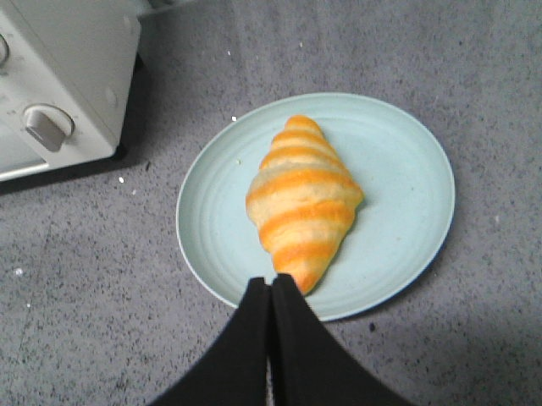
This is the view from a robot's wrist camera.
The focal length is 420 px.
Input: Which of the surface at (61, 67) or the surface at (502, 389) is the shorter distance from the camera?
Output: surface at (502, 389)
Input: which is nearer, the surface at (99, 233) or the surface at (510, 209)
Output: surface at (510, 209)
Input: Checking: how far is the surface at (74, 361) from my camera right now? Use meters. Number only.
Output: 0.293
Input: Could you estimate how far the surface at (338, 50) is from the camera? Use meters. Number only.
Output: 0.437
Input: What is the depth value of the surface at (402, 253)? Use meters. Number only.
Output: 0.281
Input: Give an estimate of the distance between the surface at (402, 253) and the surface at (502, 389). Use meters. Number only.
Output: 0.093
